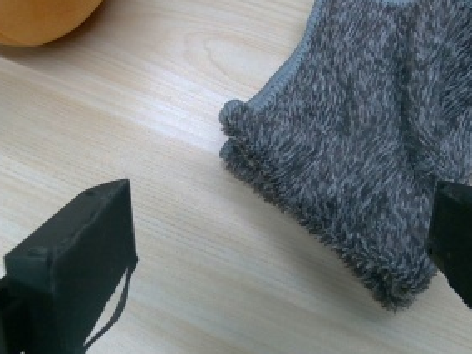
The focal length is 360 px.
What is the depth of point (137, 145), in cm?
19.6
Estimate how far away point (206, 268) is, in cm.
17.1
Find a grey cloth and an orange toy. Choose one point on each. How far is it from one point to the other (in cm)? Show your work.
Grey cloth: pixel (386, 148), depth ≈ 16.4 cm
Orange toy: pixel (14, 2), depth ≈ 16.9 cm
Offset across the image ≈ 18.6 cm
Depth offset = 16.9 - 16.4 = 0.5 cm
Straight-line distance = √(offset across the image² + depth offset²) = √(18.6² + 0.5²) = 18.6 cm
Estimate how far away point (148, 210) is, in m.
0.182
